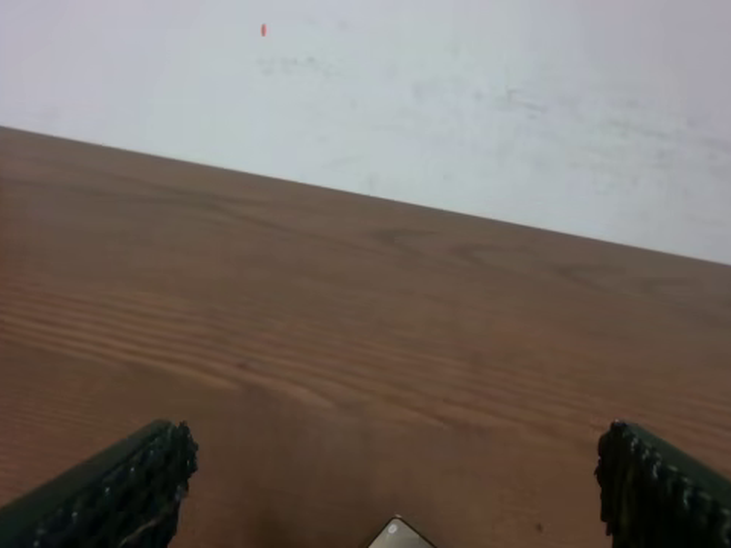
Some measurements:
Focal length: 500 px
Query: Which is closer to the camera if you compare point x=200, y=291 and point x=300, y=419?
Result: Point x=300, y=419.
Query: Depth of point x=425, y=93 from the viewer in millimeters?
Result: Approx. 547 mm.
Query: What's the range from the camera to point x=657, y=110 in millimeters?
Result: Approx. 526 mm.
